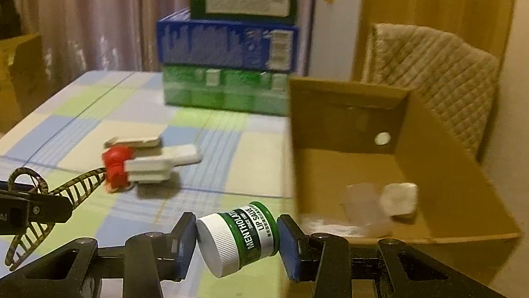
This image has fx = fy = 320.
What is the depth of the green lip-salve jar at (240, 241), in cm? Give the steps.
Actual span ≈ 2.4 cm
Endpoints: (229, 211), (249, 264)
Span in pixels = √((249 - 229)² + (264 - 211)²) = 57 px
Depth = focal length · actual span / span in pixels = 320 · 2.4 / 57 = 13.5 cm
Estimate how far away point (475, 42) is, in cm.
67.6
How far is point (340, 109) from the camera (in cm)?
49.2
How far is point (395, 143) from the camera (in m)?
0.51
